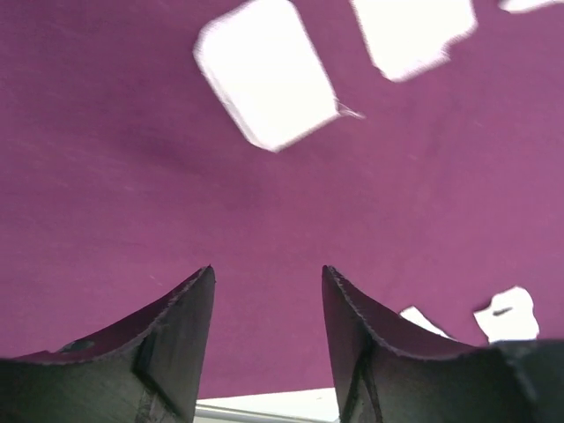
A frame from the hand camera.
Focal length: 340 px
1. Is pixel (305, 385) less than 20 cm out from the lens? True or false?
false
2. Please report the distance between the lens and pixel (28, 172).
16.5 cm
3. Give me the range from the camera to pixel (281, 165).
19.4 cm
